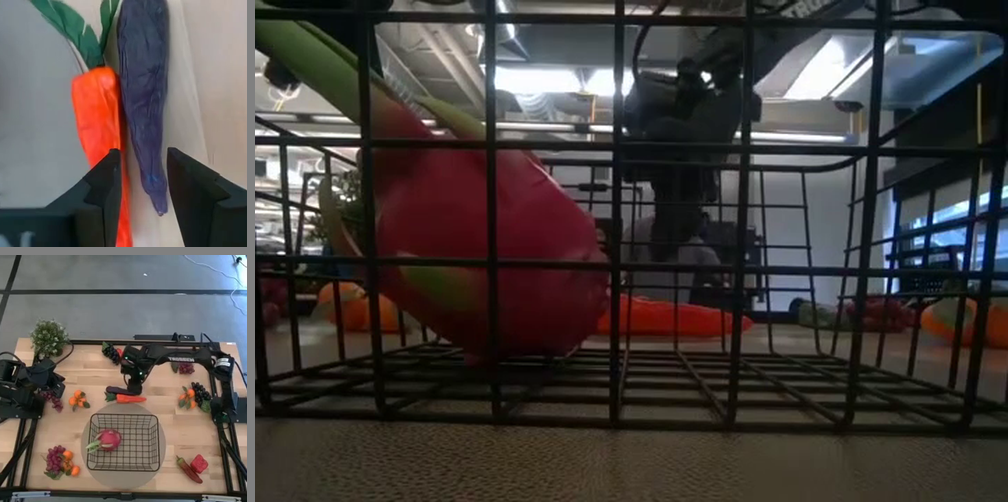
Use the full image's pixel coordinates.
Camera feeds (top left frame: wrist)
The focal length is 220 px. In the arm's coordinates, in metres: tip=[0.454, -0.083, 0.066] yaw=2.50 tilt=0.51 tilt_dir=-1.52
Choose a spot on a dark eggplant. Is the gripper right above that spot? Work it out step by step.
Dark eggplant: at (143, 89)
Where the gripper would land: (159, 152)
Gap right in the picture ≈ -0.009 m
Gap up in the picture ≈ 0.042 m
Picture right, in the arm's axes = (cos(yaw), sin(yaw)) = (cos(2.50), sin(2.50)) = (-0.801, 0.598)
Picture up, in the arm's axes = (-sin(yaw), cos(yaw)) = (-0.598, -0.801)
Move = gap right * picture right + gap up * picture up = -0.009 * (-0.801, 0.598) + 0.042 * (-0.598, -0.801) = (-0.018, -0.039) m
Target = tip + move = (0.454, -0.083) + (-0.018, -0.039) = (0.436, -0.122) m
Length of the move = sqrt((-0.018)^2 + (-0.039)^2) = 0.043 m
Lined up (within 0.02 m)? 0.043 >= 0.02, so no
